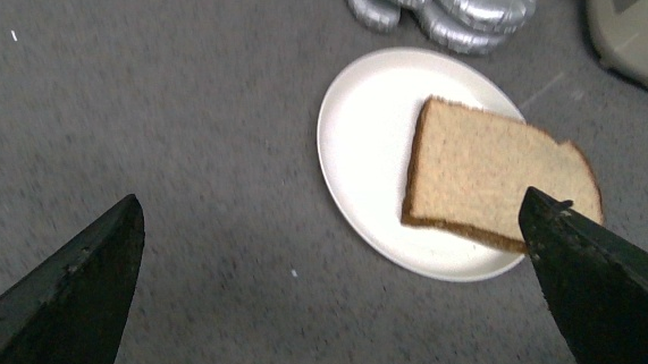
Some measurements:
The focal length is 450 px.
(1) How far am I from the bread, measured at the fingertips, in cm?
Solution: Looks like 27.1 cm.
